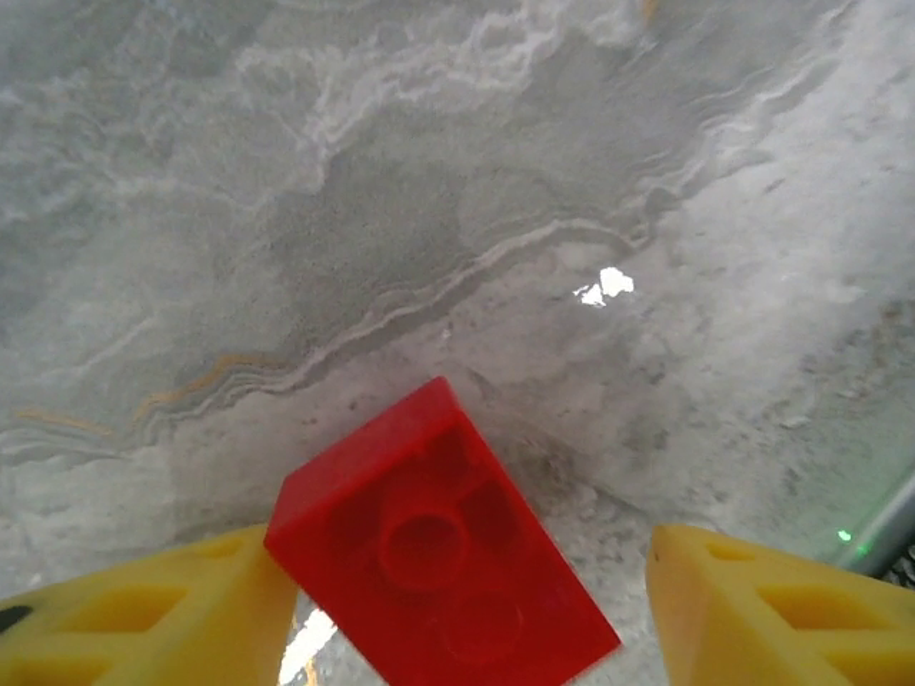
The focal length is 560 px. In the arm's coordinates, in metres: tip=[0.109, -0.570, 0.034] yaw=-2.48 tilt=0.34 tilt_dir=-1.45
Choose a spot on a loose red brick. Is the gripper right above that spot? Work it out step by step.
Loose red brick: pixel (436, 565)
Spot straight below the gripper: (472, 554)
Error right in the image ≈ -0.008 m
Error up in the image ≈ 0.006 m
Image right, in the arm's axes = (cos(yaw), sin(yaw)) = (cos(-2.48), sin(-2.48)) = (-0.789, -0.614)
Image up, in the arm's axes = (-sin(yaw), cos(yaw)) = (0.614, -0.789)
Move = error right × image right + error up × image up = -0.008 × (-0.789, -0.614) + 0.006 × (0.614, -0.789) = (0.010, 0.000) m
New position = tip + move = (0.109, -0.570) + (0.010, 0.000) = (0.119, -0.570) m
Distance to move = √(0.010² + 0.000²) = 0.010 m
Lined up (within 0.02 m)? 0.010 < 0.02, so yes
